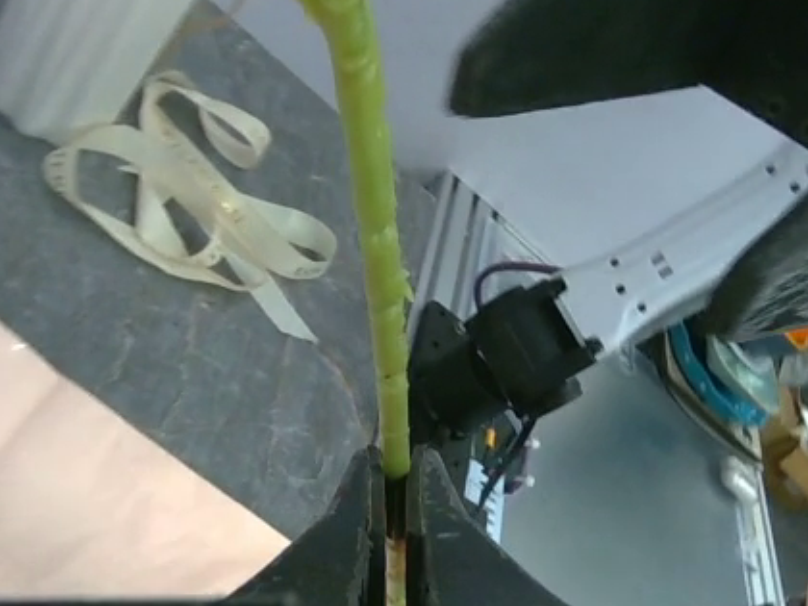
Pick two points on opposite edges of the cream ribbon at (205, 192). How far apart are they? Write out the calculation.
Physical size ~ 19.0 cm
Edges: (95, 127), (327, 264)
Apparent size = sqrt((327 - 95)**2 + (264 - 127)**2) = 269 px
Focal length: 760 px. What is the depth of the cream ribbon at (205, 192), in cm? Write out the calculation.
Distance = focal length * physical size / apparent size = 760 * 19.0 / 269 = 53.7 cm
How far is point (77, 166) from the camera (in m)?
0.482
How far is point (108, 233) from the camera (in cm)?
47.3
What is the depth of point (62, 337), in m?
0.421
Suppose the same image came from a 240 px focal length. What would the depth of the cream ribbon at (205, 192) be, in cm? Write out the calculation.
Distance = focal length * physical size / apparent size = 240 * 19.0 / 269 = 17.0 cm
